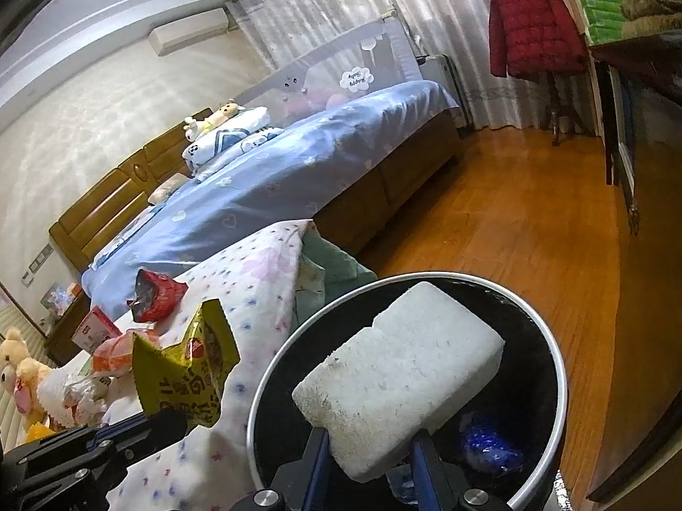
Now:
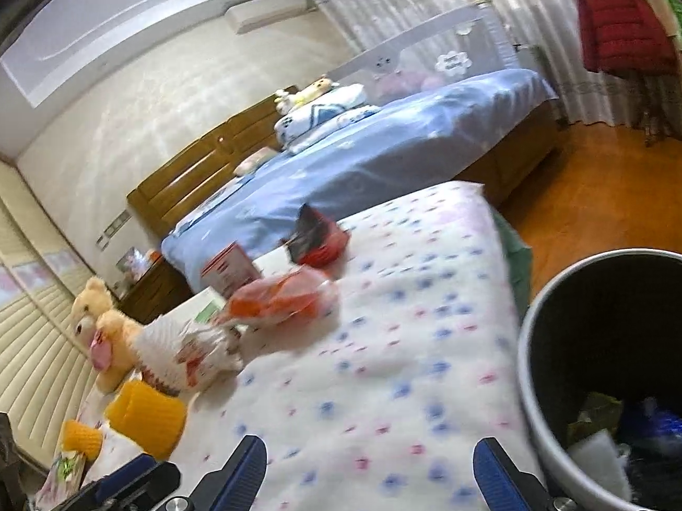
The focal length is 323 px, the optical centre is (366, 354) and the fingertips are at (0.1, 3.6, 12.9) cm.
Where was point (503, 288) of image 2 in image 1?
[272, 332]
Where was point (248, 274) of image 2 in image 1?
[105, 333]
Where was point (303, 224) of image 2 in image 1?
[142, 286]
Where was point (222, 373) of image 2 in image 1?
[93, 415]
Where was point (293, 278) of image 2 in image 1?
[121, 341]
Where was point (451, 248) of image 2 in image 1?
[236, 300]
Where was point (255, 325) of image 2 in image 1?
[114, 375]
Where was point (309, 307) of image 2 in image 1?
[133, 363]
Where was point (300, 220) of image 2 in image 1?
[140, 283]
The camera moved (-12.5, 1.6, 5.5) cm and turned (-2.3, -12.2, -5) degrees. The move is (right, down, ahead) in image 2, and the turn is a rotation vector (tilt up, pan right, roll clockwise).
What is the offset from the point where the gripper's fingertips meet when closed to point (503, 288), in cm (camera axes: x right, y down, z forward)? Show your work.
Match in image 1: (272, 332)
Lens distortion: too large to triangulate
Depth by eye ≈ 21.7 cm
Right of the camera ≈ 10.0 cm
Down from the camera ≈ -4.9 cm
Offset = (right, down, depth) − fingertips = (10.0, -4.9, 21.7) − (0.1, 3.6, 12.9) = (9.9, -8.5, 8.8) cm
Between the fingers? no
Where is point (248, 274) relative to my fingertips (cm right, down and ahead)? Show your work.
Match in image 1: (105, 333)
Lens distortion: too large to triangulate
Depth by eye ≈ 29.3 cm
Right of the camera ≈ -11.4 cm
Down from the camera ≈ -7.9 cm
Offset = (right, down, depth) − fingertips = (-11.4, -7.9, 29.3) − (0.1, 3.6, 12.9) = (-11.5, -11.5, 16.4) cm
Between the fingers? no
